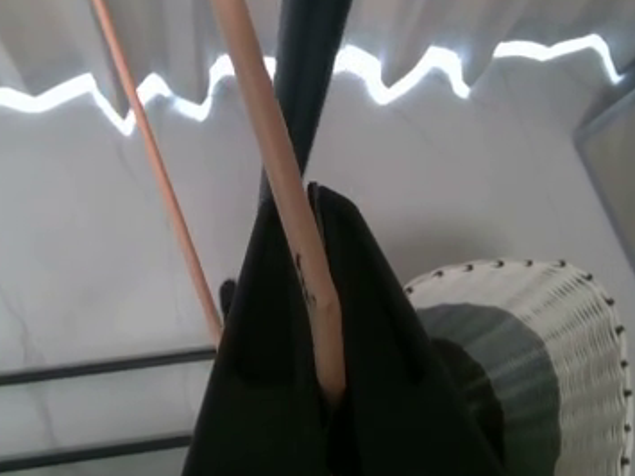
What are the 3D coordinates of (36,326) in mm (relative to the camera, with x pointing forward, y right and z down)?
(1012, -515, 163)

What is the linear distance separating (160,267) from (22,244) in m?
0.27

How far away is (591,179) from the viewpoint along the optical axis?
128.5 centimetres

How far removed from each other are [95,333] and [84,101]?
1.602 ft

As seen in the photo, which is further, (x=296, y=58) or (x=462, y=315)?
(x=462, y=315)

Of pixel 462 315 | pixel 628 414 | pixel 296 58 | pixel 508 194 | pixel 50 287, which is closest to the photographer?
pixel 296 58

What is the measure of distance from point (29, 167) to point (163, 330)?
1.421 ft

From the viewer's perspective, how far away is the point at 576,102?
4.407ft

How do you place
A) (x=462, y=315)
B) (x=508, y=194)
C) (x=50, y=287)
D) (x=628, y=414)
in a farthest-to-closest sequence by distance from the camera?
(x=508, y=194)
(x=50, y=287)
(x=462, y=315)
(x=628, y=414)

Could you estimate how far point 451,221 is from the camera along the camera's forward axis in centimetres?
120.1

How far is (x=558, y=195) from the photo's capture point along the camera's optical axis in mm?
1257

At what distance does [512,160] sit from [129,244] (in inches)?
32.08

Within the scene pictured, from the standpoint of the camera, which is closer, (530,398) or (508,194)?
(530,398)

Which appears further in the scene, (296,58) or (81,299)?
(81,299)

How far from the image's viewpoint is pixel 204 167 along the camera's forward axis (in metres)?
1.16

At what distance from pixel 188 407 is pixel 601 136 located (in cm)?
99.9

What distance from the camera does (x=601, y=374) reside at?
2.391 ft

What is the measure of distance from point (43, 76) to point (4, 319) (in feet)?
1.59

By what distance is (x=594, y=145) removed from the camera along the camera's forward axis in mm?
1277

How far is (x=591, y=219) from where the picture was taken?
1252 mm

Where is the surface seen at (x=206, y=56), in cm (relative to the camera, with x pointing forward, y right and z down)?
(107.6, -21.3, -34.7)

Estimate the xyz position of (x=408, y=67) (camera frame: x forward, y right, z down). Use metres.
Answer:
(1.265, 0.193, -0.370)

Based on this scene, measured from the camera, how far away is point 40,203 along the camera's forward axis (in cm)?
108.4
